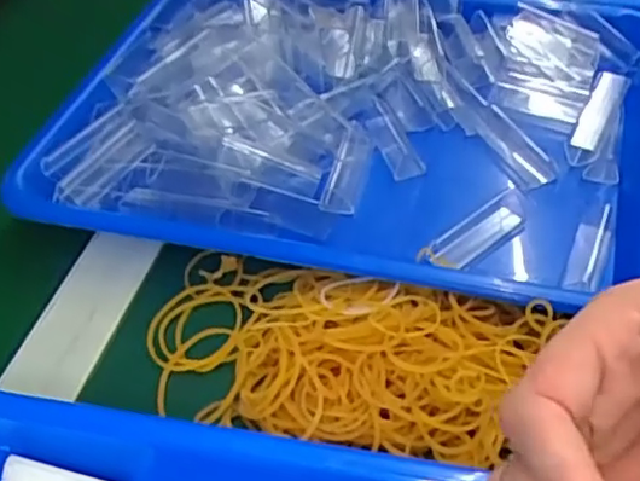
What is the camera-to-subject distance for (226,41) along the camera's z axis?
0.458m

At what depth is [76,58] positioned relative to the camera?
166.4cm

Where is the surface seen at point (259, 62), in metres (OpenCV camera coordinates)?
(-0.035, -0.103, 0.432)

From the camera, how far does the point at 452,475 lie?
0.847 feet

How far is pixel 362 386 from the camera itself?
28.7 cm

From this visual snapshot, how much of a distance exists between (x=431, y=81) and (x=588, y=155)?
0.331 ft

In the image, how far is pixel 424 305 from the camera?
32.1 cm

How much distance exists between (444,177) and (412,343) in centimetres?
13.1

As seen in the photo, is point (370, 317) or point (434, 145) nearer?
point (370, 317)

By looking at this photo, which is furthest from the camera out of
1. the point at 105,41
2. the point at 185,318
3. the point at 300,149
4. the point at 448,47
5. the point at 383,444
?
the point at 105,41

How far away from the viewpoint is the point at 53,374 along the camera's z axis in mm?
338

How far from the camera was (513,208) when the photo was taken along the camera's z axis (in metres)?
0.382

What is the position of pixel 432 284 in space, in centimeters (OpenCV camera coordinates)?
(5.0, 2.0, 32.3)

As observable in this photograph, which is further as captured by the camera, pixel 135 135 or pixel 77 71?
pixel 77 71

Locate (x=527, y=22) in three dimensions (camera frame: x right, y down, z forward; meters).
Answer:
(0.125, -0.132, 0.441)

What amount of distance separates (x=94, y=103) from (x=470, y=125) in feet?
0.710

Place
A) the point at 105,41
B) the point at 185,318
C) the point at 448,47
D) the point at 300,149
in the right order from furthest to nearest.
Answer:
the point at 105,41, the point at 448,47, the point at 300,149, the point at 185,318

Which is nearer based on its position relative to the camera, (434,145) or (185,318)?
(185,318)

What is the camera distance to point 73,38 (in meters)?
1.641

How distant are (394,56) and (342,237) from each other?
0.433 feet

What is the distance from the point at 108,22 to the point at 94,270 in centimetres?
131.8

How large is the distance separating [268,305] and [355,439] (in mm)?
84

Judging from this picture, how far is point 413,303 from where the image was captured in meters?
0.326
